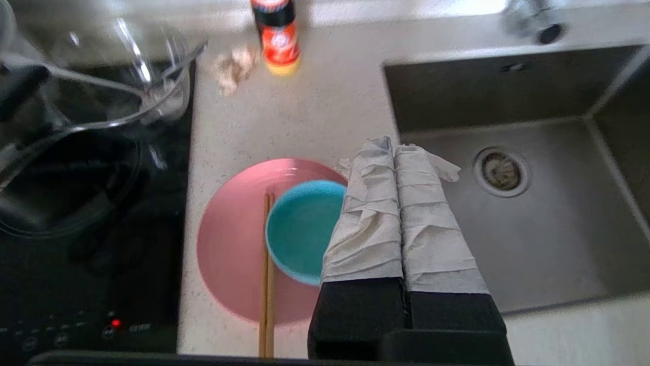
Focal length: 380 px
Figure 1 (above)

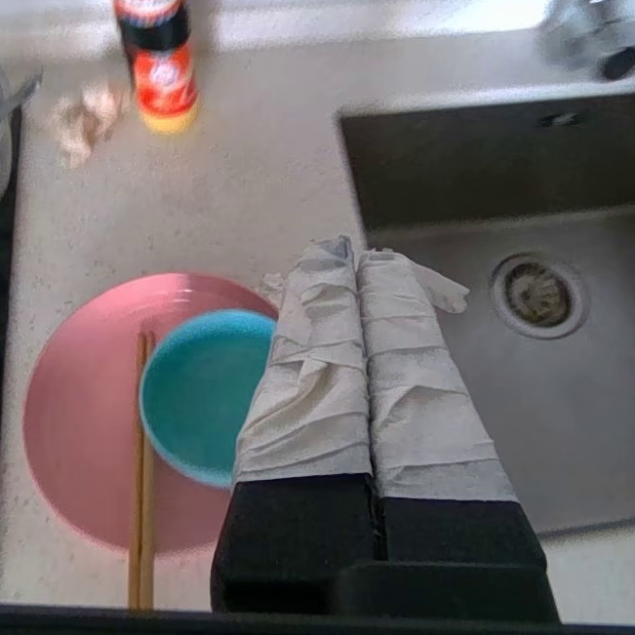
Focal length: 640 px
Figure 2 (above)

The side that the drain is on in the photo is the right.
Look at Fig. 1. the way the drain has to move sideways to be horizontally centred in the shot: left.
